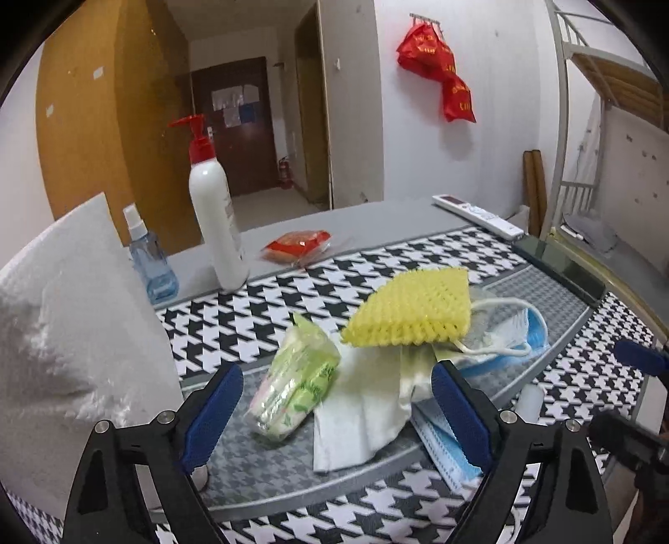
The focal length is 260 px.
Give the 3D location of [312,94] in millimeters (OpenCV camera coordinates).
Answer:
(-236, -1976, 2029)

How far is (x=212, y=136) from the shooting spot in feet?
9.02

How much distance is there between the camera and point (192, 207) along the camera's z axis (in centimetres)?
211.3

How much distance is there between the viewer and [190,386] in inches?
7.16

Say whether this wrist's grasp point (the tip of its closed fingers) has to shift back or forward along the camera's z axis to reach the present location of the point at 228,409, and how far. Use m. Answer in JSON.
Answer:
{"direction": "back", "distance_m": 0.041}

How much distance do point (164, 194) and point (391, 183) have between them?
1.47m

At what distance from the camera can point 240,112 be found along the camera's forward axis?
106.37 inches

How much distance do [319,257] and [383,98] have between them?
3.709 feet

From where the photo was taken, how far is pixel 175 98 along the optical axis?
1.60 metres

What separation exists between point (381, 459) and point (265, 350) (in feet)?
0.42

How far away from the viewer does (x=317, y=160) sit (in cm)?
248.1

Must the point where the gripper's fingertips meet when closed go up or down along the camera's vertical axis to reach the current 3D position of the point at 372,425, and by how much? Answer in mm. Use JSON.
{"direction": "down", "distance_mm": 47}

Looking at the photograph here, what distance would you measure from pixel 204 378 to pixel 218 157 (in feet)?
12.13

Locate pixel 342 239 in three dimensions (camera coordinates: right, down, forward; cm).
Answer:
(0.9, -7.3, 36.0)

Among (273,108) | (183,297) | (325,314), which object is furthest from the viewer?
(273,108)

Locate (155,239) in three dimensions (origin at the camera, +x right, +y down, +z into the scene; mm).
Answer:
(-221, -64, 254)

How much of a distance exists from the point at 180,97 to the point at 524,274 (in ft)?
10.19

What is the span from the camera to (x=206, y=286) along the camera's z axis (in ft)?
0.98

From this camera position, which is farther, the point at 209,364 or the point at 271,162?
the point at 271,162

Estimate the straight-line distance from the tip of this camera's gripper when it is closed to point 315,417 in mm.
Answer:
58

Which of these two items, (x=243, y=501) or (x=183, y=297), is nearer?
(x=243, y=501)

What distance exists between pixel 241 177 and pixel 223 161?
0.38 metres

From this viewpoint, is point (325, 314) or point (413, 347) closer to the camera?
point (413, 347)

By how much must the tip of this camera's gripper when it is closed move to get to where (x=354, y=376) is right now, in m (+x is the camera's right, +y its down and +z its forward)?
(0.014, 0.027, 0.050)

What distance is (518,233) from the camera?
1.074 feet

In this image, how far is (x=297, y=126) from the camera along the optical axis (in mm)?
2398

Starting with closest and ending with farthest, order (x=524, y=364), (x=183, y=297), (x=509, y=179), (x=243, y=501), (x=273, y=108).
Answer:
(x=243, y=501), (x=524, y=364), (x=183, y=297), (x=509, y=179), (x=273, y=108)
